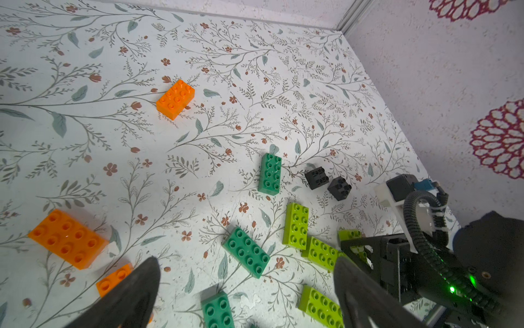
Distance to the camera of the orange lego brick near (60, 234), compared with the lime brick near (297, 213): closer.
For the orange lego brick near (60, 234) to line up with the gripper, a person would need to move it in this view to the right.
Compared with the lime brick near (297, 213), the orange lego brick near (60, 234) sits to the left in the photo.
